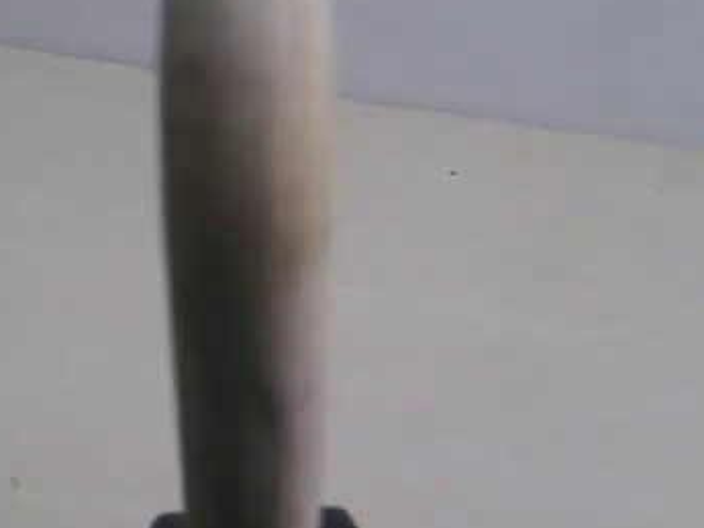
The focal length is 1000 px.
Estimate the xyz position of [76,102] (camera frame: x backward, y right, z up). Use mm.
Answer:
(-477, -132, 78)

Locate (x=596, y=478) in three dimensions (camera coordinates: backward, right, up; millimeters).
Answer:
(-369, 86, -77)

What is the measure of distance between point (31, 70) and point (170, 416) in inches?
9.23

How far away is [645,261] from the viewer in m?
0.49

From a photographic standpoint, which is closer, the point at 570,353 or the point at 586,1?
the point at 570,353

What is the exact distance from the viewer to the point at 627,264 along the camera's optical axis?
1.601ft

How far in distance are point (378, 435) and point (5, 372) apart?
13.2cm

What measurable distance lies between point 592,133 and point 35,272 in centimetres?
33.4

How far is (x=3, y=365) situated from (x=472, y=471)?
0.17 metres

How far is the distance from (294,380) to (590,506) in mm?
309

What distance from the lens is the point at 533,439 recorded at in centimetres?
37.7

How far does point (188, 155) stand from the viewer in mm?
62

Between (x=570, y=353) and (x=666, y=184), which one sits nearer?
(x=570, y=353)

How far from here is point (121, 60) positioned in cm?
51.6

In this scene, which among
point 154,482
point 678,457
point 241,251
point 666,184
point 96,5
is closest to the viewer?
point 241,251

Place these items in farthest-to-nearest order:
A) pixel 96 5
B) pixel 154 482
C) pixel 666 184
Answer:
pixel 666 184
pixel 96 5
pixel 154 482

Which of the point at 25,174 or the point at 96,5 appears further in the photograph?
the point at 96,5

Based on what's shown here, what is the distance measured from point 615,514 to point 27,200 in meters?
0.26

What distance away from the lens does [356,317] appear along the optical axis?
0.41 metres

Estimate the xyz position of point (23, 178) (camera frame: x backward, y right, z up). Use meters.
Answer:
(-0.421, -0.140, 0.037)

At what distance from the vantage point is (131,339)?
0.36 metres

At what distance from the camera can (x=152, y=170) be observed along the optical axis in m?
0.45

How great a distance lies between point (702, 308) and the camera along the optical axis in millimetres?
473
